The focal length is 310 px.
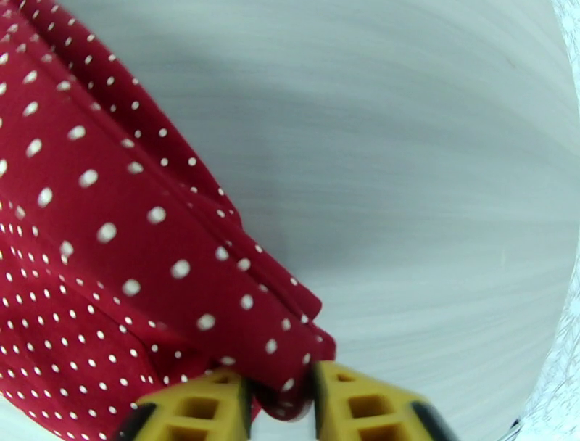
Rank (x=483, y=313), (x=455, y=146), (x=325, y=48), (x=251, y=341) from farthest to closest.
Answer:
(x=483, y=313) > (x=455, y=146) > (x=325, y=48) > (x=251, y=341)

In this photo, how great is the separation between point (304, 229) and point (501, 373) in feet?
0.819

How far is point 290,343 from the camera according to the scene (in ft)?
0.253

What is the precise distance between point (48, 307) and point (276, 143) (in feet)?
0.435

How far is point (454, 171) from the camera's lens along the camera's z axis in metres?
0.154

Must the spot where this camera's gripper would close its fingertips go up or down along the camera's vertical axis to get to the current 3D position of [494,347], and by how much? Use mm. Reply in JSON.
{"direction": "down", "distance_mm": 54}

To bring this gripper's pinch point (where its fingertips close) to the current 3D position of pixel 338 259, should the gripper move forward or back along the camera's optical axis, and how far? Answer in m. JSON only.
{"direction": "forward", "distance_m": 0.055}

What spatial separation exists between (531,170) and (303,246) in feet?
0.640

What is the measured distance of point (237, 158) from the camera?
12.8 cm

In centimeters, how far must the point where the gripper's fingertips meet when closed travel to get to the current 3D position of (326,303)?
6.0

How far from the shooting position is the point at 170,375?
0.112m

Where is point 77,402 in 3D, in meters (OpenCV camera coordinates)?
(-0.111, 0.094, 0.106)

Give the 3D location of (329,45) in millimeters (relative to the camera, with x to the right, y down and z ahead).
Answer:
(20, -87, 129)

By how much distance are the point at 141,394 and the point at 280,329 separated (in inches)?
3.67

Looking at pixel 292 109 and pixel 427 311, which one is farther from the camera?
pixel 427 311

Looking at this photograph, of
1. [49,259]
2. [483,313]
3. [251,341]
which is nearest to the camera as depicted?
[251,341]

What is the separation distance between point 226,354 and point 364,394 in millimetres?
37

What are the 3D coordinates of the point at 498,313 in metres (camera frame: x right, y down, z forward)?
(0.164, 0.069, 0.185)

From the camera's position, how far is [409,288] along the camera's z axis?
15.7 centimetres

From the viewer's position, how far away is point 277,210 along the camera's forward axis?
0.135 meters

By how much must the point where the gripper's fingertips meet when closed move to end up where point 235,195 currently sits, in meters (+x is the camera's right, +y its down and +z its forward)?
(-0.025, -0.061, 0.040)

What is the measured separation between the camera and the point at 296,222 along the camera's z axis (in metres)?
0.137

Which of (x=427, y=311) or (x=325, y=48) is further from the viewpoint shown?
(x=427, y=311)

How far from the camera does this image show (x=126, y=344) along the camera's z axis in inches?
4.41

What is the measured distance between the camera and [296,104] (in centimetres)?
13.0

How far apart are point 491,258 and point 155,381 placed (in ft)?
0.700

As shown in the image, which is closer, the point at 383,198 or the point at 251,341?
the point at 251,341
